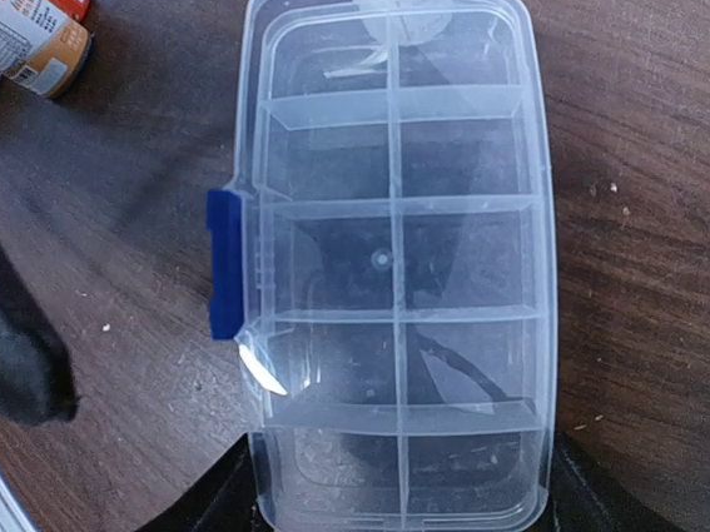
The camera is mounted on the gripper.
(1) If the blue latch were dragged vertically to the bottom of the photo, would the bottom-right quarter contain it?
Solution: no
(2) Cutting the print down the middle and keeping only the right piece, would you still have most of the blue latch?
Solution: no
